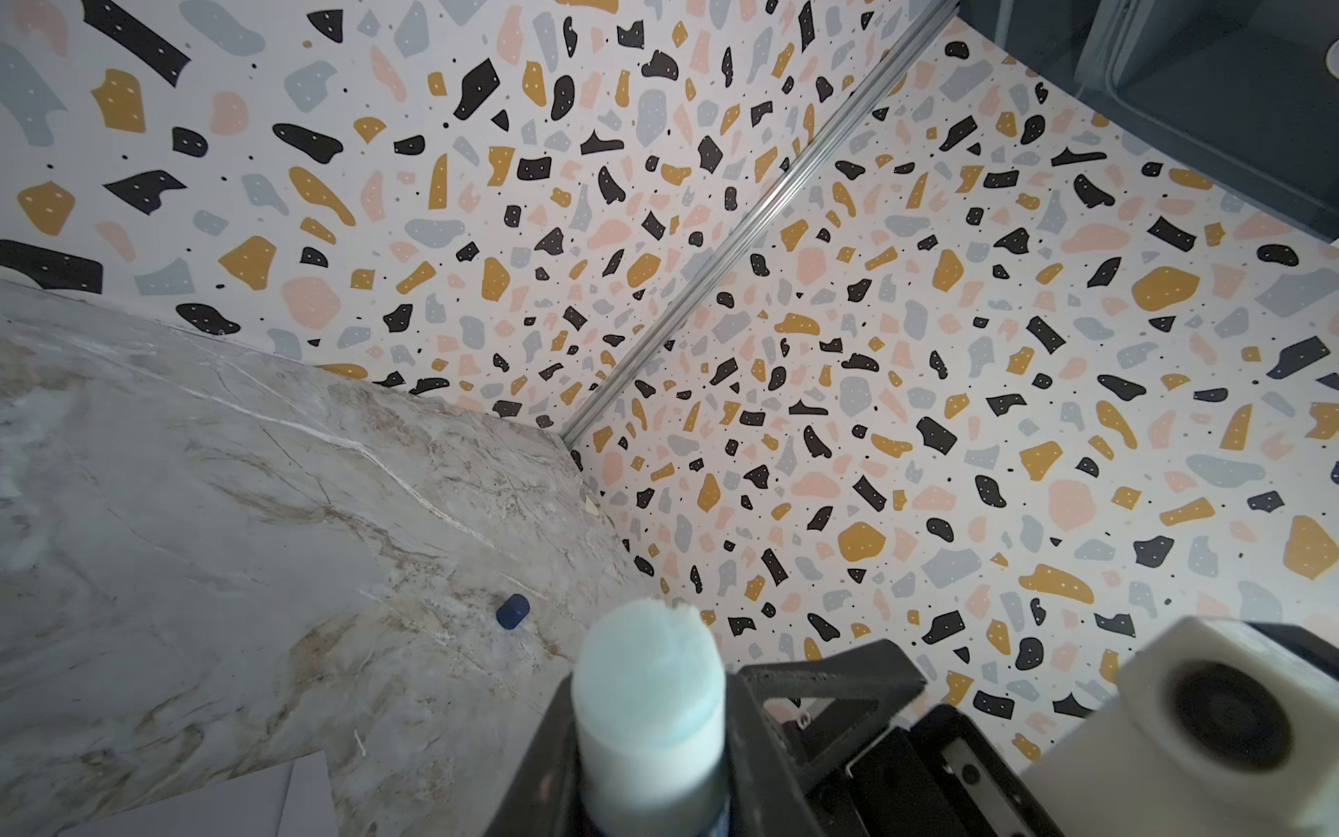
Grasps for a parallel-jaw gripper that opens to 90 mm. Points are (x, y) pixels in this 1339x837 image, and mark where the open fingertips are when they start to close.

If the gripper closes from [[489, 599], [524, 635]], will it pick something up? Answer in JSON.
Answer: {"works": true}

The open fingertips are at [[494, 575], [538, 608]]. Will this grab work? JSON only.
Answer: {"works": false, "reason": "misses"}

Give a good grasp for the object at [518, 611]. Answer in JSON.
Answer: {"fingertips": [[494, 598], [523, 632]]}

